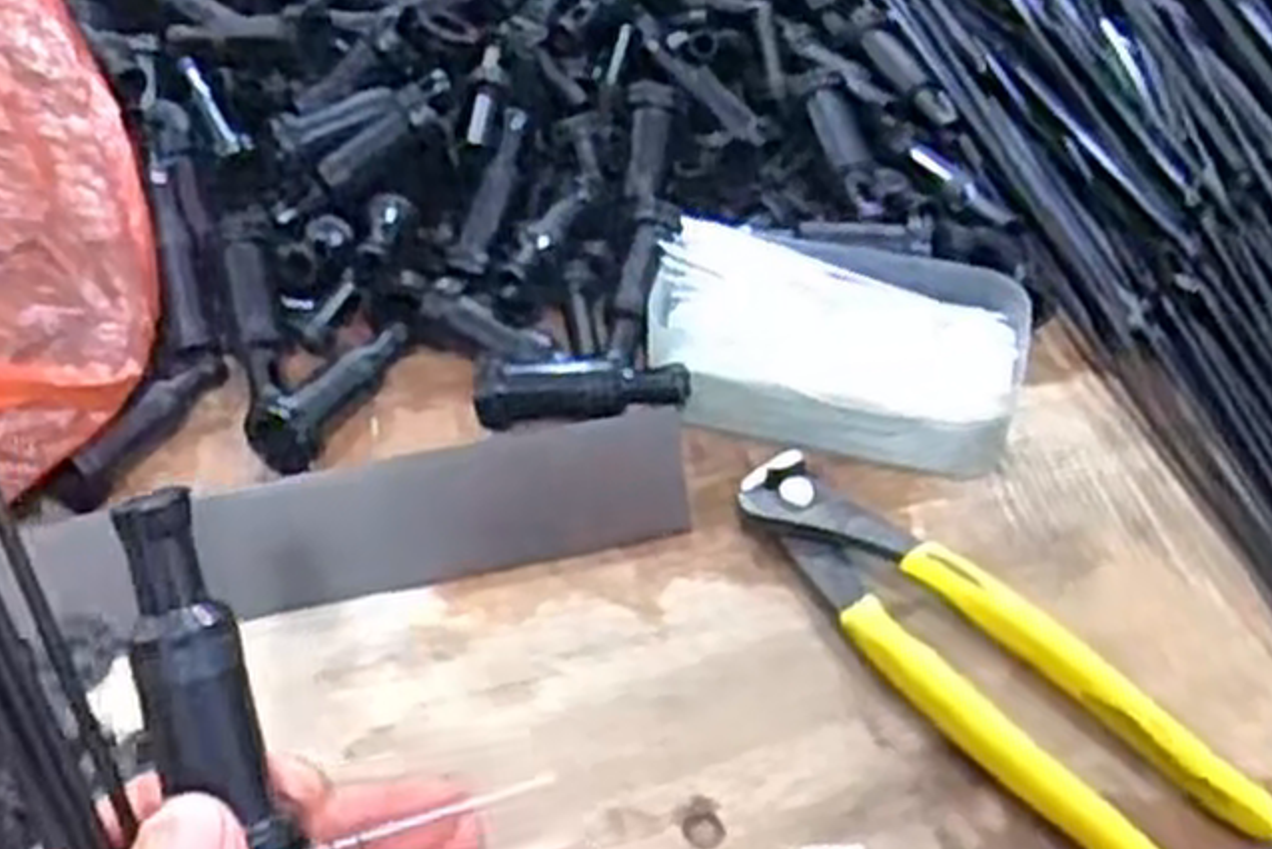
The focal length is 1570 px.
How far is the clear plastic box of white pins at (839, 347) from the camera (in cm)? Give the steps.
Edge pixels: (647, 309), (1023, 384)
True span ≈ 12.5 cm
Span in pixels = √((1023 - 647)² + (384 - 309)²) = 383 px
Depth = focal length · true span / span in pixels = 1570 · 12.5 / 383 = 51.2 cm
